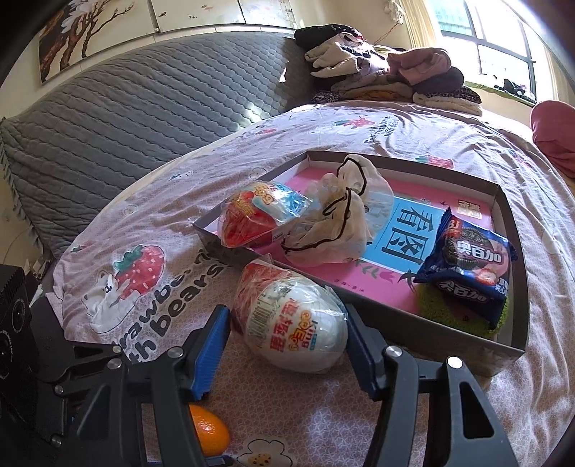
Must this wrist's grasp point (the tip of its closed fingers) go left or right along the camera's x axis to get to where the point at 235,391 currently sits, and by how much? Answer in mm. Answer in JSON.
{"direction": "left", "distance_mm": 33}

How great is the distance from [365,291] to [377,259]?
0.115 feet

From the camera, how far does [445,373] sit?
0.186 feet

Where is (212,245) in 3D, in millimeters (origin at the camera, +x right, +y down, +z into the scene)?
(-74, -6, 216)

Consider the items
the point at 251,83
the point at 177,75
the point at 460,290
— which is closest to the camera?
the point at 460,290

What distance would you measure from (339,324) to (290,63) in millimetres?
1412

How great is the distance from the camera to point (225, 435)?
3.49 inches

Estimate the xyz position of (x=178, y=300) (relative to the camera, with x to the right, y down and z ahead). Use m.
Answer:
(-0.099, 0.046, 0.184)

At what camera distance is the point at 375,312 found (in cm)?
11.5

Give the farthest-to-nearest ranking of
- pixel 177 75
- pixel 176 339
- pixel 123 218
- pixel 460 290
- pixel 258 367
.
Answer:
pixel 177 75 → pixel 123 218 → pixel 176 339 → pixel 258 367 → pixel 460 290

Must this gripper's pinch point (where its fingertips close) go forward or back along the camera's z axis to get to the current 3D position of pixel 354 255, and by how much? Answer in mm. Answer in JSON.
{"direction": "forward", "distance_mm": 28}

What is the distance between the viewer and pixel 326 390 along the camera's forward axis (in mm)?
106

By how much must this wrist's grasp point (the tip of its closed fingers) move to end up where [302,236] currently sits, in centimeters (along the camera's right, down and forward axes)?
(1.2, -4.8, 4.8)

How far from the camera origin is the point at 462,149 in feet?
0.991

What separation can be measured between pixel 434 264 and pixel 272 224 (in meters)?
0.115

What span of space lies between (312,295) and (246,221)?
0.078m

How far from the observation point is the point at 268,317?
10.0 centimetres

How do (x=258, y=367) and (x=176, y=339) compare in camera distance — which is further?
(x=176, y=339)

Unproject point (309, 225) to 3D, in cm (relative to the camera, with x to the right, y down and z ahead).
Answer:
(2.0, -2.2, 18.1)

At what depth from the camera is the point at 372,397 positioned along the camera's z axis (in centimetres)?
6.1

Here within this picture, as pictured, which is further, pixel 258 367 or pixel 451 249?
pixel 258 367

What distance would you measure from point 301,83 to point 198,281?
1.322 meters

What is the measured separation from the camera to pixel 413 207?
0.213 metres

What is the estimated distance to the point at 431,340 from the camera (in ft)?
0.317

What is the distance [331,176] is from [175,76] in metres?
0.851

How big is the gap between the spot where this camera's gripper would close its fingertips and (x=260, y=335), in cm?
3.3

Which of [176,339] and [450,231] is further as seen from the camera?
[176,339]
